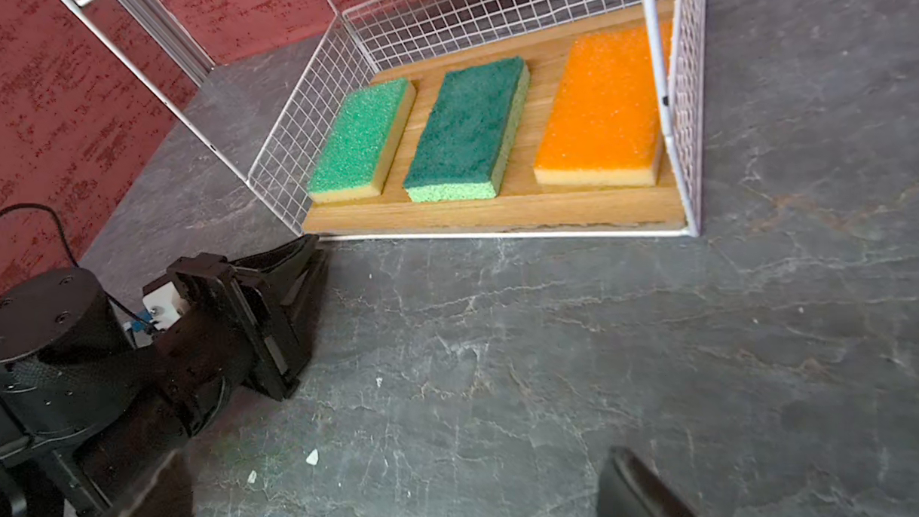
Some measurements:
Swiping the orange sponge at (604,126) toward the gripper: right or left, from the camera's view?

left

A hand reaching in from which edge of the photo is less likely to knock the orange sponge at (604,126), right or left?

left

